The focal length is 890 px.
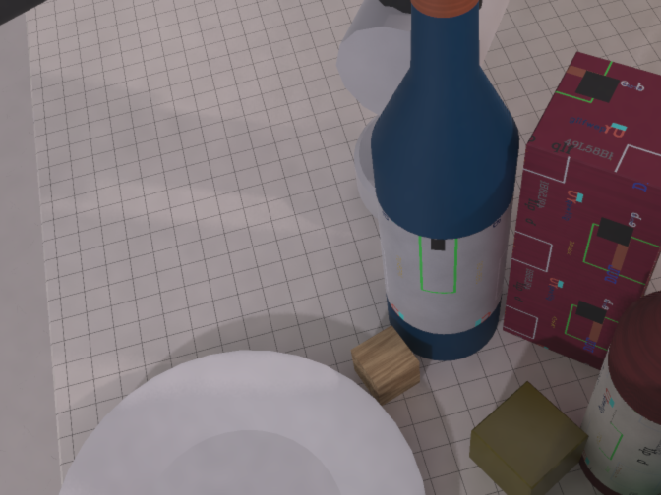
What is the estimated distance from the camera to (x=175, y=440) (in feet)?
1.893

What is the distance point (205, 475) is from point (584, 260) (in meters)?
0.270

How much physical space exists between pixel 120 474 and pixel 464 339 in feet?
0.777

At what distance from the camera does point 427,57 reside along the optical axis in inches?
15.46

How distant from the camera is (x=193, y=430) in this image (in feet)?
1.902

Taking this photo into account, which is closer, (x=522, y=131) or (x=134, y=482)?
(x=134, y=482)

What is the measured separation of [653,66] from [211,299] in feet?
1.296

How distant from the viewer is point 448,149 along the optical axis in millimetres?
424

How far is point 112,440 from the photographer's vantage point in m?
0.570

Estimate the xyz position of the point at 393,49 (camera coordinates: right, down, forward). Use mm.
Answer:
(36, -113, 508)

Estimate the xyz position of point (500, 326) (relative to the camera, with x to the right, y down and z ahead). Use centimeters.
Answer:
(11.5, 5.4, 60.5)

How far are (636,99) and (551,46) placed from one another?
30.9 cm

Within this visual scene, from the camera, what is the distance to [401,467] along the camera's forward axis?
21.24 inches

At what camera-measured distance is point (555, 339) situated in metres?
0.577

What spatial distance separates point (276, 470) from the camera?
1.845 feet

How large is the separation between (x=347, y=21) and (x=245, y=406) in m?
0.368

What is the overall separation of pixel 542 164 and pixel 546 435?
166mm

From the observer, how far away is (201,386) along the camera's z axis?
58.6 centimetres

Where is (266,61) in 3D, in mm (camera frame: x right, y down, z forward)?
(-56, -161, 763)
